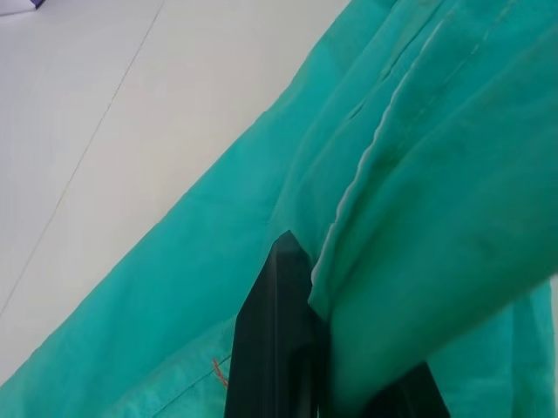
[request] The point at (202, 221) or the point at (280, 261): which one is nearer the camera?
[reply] The point at (280, 261).
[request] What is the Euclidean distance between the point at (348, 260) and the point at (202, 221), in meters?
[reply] 0.091 m.
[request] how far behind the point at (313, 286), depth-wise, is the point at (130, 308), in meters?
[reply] 0.077 m.
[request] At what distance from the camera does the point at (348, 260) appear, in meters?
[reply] 0.074 m.
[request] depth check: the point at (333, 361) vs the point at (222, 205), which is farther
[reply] The point at (222, 205).
